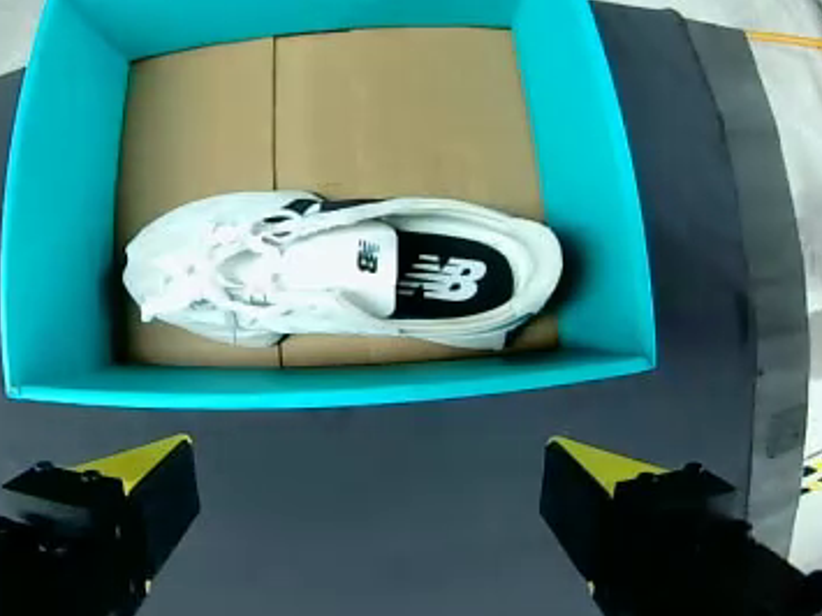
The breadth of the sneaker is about seven centimetres.
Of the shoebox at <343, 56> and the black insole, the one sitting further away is the shoebox.
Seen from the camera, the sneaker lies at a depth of twenty-eight centimetres.
